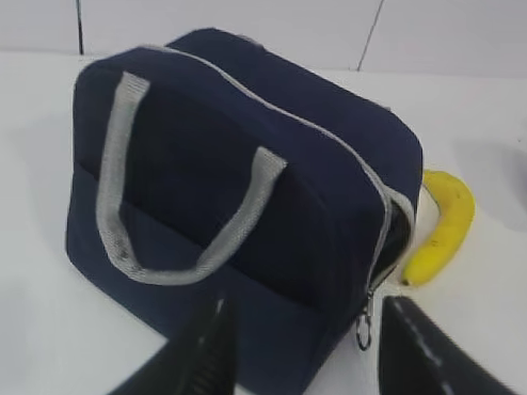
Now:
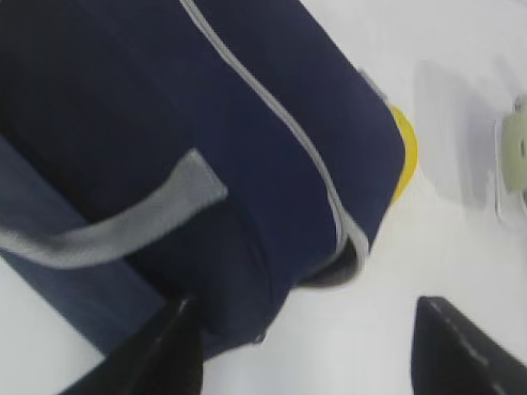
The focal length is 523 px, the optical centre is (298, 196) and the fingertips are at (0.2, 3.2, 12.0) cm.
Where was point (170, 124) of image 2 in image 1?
[244, 140]
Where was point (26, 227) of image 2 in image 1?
[171, 267]
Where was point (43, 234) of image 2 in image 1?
[183, 266]
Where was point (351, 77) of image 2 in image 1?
[361, 101]
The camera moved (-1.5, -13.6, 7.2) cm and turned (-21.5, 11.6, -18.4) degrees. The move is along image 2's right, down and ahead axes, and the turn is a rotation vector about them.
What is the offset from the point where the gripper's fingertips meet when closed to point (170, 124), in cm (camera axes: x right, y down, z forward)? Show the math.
In image 1: (244, 140)
Lens distortion: small
Corrected for the turn = (244, 140) rotated by (21.5, -11.6, 18.4) degrees = (179, -119)
Disparity in y = -119 - 124 = -243 px
Pixels from centre = -119 - 196 = -315 px
Depth = (focal length × move down - pixels from centre × move ahead) / disparity = (523 × (-13.6) - (-315) × 7.2) / (-243) = (-7112.8 - (-2268)) / (-243) = -4844.8 / (-243) = 19.9 cm
Right of the camera = (x - centre x) × depth / focal length = (170 - 298) × 19.9 / 523 = -4.9 cm
Down from the camera = (y - centre y) × depth / focal length = (124 - 196) × 19.9 / 523 = -2.7 cm
From the fingertips = (right, down, depth) - fingertips = (-4.9, -2.7, 19.9) - (0.2, 3.2, 12.0) = (-5.1, -5.9, 7.9) cm
Between the fingers? no
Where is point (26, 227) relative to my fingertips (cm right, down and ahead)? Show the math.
In image 1: (171, 267)
Lens distortion: small
Corrected for the turn = (171, 267) rotated by (21.5, -11.6, 18.4) degrees = (60, 0)
Disparity in y = 0 - 227 = -227 px
Pixels from centre = 0 - 196 = -196 px
Depth = (focal length × move down - pixels from centre × move ahead) / disparity = (523 × (-13.6) - (-196) × 7.2) / (-227) = (-7112.8 - (-1411.2)) / (-227) = -5701.6 / (-227) = 25.1 cm
Right of the camera ≈ -12.9 cm
Down from the camera ≈ 1.5 cm
From the fingertips = (right, down, depth) - fingertips = (-12.9, 1.5, 25.1) - (0.2, 3.2, 12.0) = (-13.1, -1.7, 13.1) cm
Between the fingers? no
